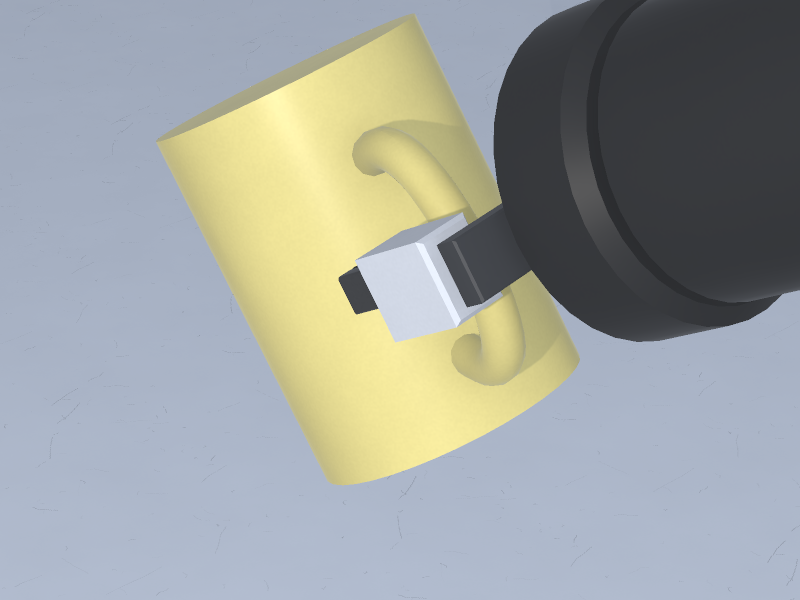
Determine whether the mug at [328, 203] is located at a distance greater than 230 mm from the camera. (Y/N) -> Y
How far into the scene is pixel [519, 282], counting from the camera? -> about 560 mm
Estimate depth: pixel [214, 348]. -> about 1151 mm
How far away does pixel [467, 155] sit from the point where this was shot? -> about 559 mm
